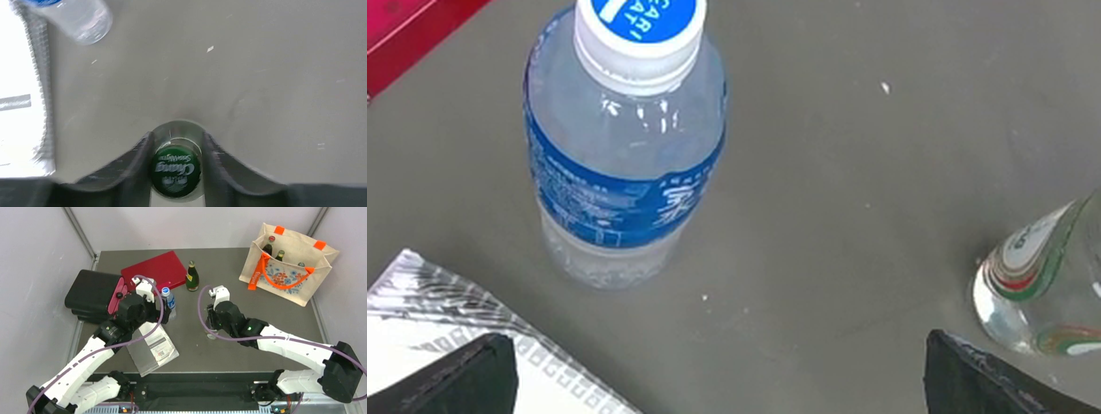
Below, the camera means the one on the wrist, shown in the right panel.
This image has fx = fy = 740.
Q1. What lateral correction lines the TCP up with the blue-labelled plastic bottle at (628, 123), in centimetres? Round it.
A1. Left 2 centimetres.

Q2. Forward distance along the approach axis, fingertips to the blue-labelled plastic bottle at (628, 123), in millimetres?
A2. Roughly 66 millimetres.

